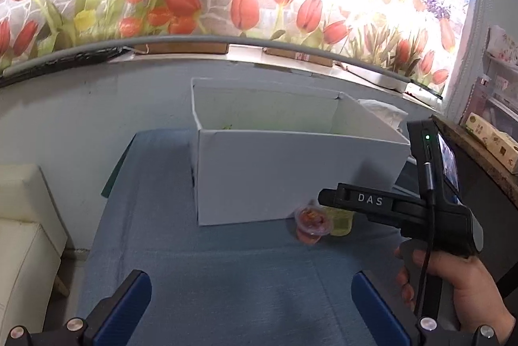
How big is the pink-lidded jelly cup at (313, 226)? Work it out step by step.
True span ≈ 4.4 cm
Opposite edges: (311, 205), (316, 242)
Apparent span = √((316 - 311)² + (242 - 205)²) = 37 px
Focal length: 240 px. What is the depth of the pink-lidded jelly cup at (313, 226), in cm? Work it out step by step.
Distance = focal length · true span / apparent span = 240 · 4.4 / 37 = 28.5 cm
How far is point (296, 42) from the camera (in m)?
0.456
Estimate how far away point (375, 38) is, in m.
0.471
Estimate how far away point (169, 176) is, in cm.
33.9
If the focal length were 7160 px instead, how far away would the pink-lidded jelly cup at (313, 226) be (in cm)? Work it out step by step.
Distance = focal length · true span / apparent span = 7160 · 4.4 / 37 = 851.5 cm
